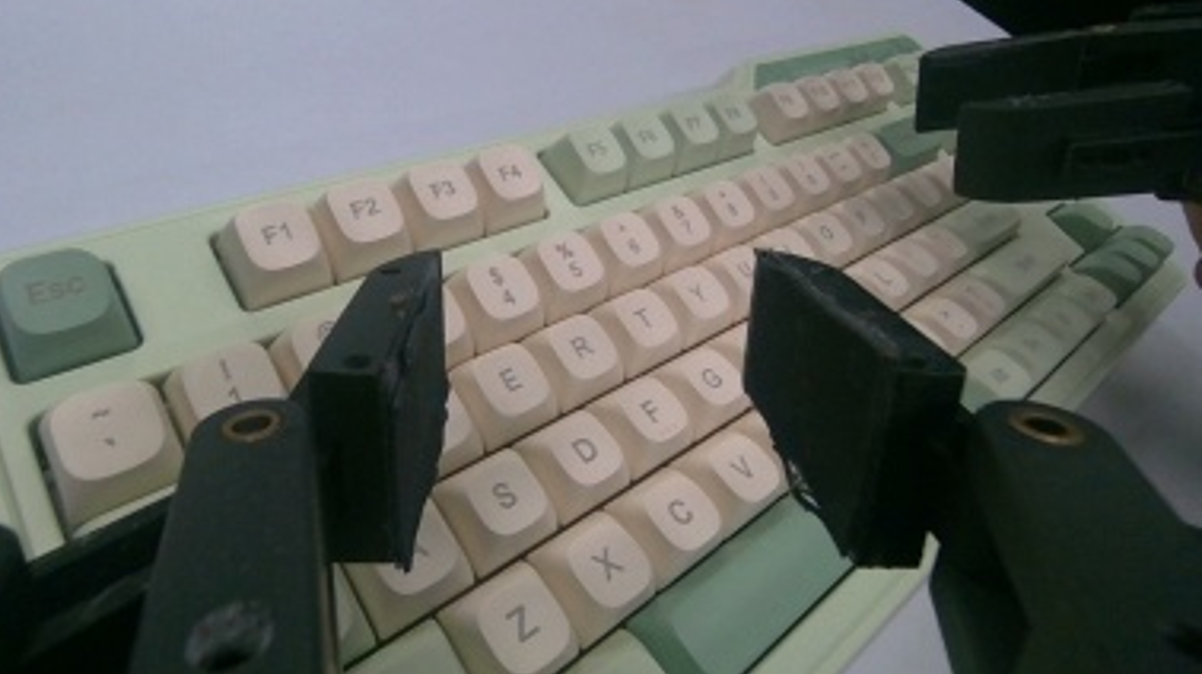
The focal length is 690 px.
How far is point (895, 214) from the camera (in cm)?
21.4
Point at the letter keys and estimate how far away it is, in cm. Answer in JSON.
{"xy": [577, 446], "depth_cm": 13.1}
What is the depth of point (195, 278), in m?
0.13
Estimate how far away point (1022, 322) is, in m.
0.20
